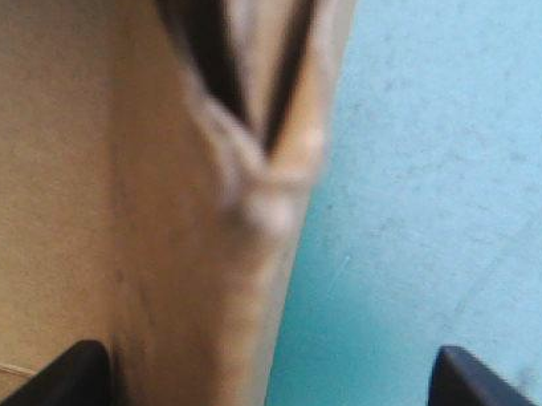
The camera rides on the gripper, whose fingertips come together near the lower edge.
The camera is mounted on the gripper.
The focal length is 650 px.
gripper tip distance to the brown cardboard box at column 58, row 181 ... 13 centimetres
